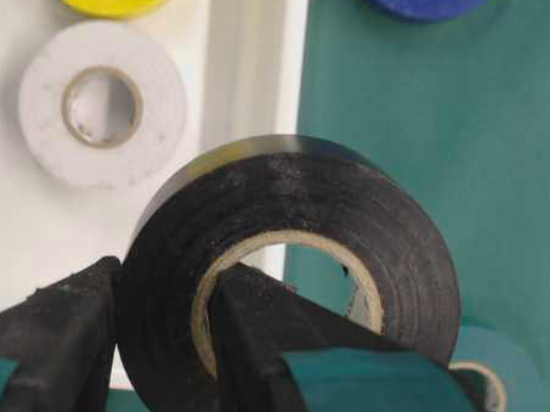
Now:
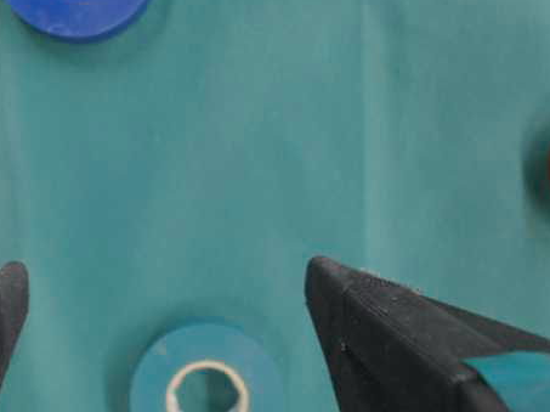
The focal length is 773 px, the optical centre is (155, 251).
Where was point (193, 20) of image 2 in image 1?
[527, 18]
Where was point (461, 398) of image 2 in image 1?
on the gripper
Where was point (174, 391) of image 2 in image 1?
hidden
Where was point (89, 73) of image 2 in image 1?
[409, 55]
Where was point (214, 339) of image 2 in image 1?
[487, 342]
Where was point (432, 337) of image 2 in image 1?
on the gripper
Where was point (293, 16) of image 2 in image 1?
out of view
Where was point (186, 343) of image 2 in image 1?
[459, 340]
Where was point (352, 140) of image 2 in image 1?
out of view
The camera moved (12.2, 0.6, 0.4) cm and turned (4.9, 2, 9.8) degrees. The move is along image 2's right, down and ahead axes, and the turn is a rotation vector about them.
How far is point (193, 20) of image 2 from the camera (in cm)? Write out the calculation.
Match in image 1: (527, 18)
Lens distortion: small
Without the rotation = (527, 18) rotated by (-4.9, -2, -9.8) degrees = (448, 36)
Shift in x = 448 − 193 = 255 px
Pixels from centre = 448 − 155 = 293 px
Depth = (focal length × move right − pixels from centre × move ahead) ÷ shift = (773 × 12.2 − 293 × 0.4) ÷ 255 = (9430.6 − 117.2) ÷ 255 = 9313.4 ÷ 255 = 36.5 cm
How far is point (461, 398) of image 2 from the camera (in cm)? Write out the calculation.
Match in image 1: it moves with the camera, so can't triangulate
Depth ≈ 9.2 cm
